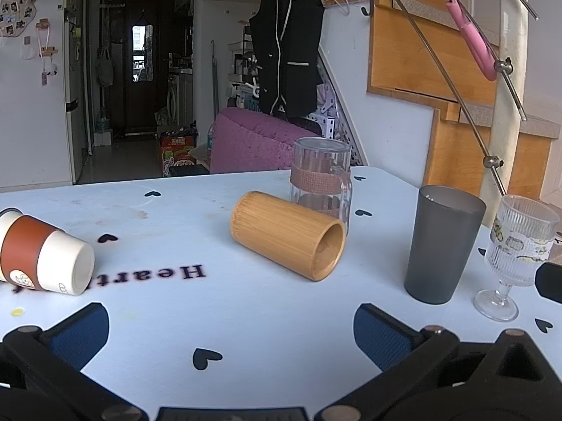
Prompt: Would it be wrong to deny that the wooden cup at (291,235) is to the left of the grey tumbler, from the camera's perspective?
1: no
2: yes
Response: 2

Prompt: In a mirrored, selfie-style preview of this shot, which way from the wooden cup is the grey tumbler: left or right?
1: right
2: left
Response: 2

